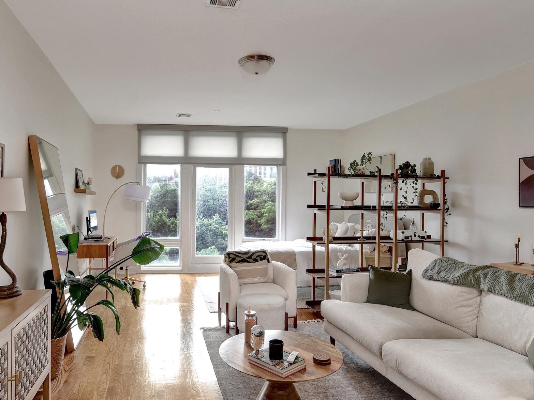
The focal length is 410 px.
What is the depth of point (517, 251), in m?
4.125
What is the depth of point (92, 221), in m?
6.422
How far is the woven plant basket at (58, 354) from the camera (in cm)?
304.5
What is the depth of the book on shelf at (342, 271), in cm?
507.8
